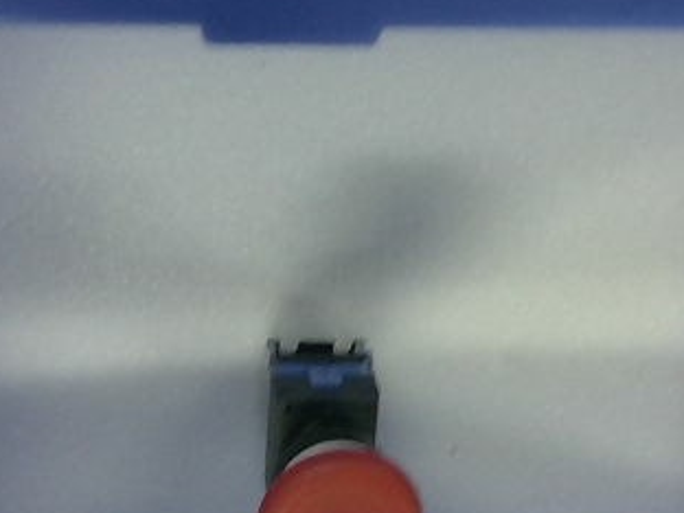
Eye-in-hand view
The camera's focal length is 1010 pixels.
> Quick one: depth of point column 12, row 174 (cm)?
Approximately 29.0 cm.
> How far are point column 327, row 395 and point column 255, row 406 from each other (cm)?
Approximately 3.7 cm.
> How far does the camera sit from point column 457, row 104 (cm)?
Approximately 29.8 cm.
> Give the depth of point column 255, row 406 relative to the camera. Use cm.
Approximately 31.8 cm.
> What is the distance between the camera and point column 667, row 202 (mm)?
Approximately 312 mm.
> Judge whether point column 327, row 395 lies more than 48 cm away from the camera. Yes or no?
No.
